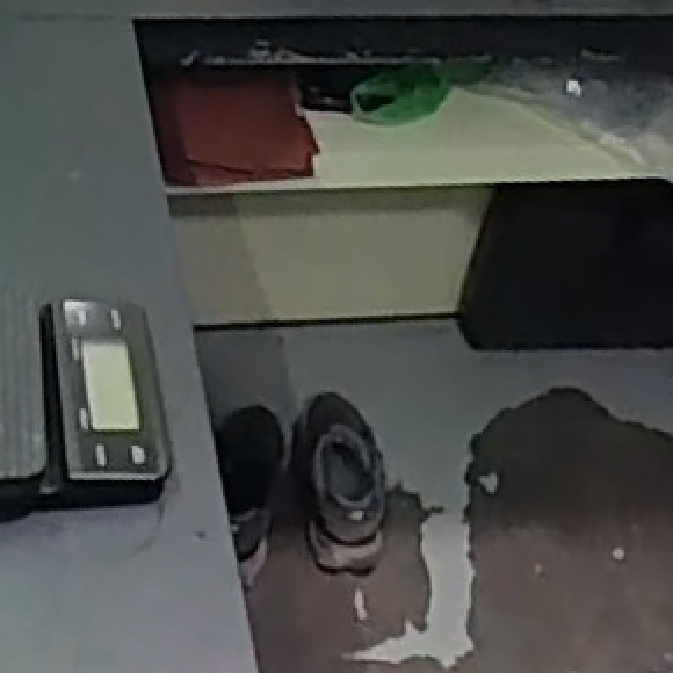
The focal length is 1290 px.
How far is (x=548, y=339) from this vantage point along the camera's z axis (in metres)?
2.160

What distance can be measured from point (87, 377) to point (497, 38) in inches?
22.02

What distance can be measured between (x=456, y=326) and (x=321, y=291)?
0.768ft

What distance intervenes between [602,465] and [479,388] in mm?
205

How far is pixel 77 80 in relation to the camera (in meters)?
0.935

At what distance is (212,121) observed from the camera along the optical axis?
1142 mm

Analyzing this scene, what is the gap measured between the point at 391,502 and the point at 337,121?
0.758 m

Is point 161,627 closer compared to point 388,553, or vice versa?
point 161,627

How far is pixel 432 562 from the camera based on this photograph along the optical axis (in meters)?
1.812

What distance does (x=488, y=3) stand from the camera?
3.527 feet

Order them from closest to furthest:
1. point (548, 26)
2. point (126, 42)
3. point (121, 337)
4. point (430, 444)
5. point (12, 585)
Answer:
point (12, 585) < point (121, 337) < point (126, 42) < point (548, 26) < point (430, 444)

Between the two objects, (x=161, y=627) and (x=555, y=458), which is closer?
(x=161, y=627)

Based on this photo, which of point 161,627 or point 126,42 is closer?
point 161,627

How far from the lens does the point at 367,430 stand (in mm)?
1906

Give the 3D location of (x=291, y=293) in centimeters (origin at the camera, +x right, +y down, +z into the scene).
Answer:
(-7.1, -6.8, 203.2)

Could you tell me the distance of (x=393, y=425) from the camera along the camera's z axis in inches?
75.58

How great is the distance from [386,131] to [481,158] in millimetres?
98

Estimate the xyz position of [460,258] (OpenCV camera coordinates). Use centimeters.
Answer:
(19.2, -12.3, 205.4)

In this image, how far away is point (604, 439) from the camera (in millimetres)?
2007

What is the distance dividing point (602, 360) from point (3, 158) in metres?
1.446

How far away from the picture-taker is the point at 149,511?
66.1 cm

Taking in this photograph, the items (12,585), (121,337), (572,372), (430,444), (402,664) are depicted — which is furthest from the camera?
(572,372)

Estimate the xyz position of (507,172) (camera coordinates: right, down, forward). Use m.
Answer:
(0.168, -0.163, 1.297)
